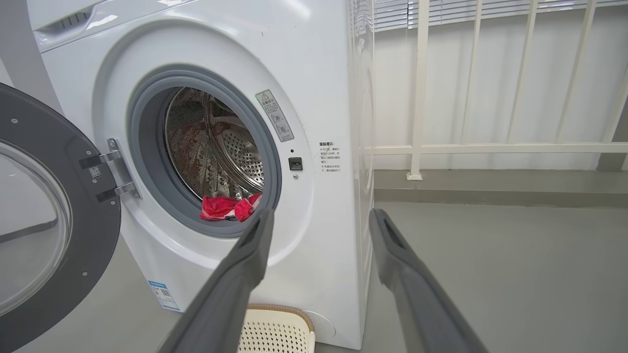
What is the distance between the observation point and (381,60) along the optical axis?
3.979ft

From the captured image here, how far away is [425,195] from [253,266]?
124.7cm

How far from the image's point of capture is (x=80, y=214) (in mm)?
455

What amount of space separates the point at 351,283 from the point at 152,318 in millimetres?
672

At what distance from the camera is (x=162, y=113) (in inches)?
20.49

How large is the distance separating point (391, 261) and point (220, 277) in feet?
0.183

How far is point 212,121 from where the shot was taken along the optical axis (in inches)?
33.07

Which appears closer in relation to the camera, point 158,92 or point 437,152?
point 158,92

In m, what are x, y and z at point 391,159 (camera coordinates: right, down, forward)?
(0.456, -0.216, 1.397)

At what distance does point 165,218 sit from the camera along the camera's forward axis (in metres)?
0.569

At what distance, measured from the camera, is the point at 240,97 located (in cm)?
38.6

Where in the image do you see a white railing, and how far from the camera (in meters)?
(490, 147), 1.154 meters

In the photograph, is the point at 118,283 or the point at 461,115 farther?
the point at 461,115

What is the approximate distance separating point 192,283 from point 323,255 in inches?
15.20

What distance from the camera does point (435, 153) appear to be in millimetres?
1250

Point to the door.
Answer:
(44, 215)

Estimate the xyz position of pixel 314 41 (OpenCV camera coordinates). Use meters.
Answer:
(0.002, -0.198, 0.305)

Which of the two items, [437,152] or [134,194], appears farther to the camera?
[437,152]

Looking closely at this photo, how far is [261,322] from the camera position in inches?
22.38
